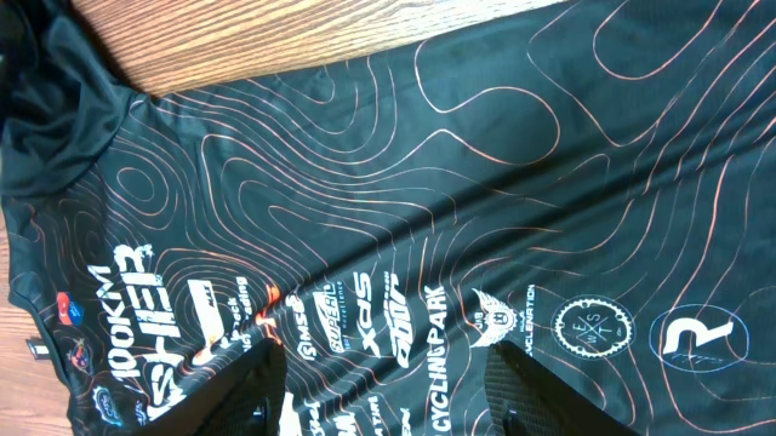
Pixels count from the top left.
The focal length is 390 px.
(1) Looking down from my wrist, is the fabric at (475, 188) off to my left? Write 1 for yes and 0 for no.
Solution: 0
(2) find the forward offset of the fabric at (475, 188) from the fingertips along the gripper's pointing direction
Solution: approximately 0.148 m
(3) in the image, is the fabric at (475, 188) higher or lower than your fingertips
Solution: higher
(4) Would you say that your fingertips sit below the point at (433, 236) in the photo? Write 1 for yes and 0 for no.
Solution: 1
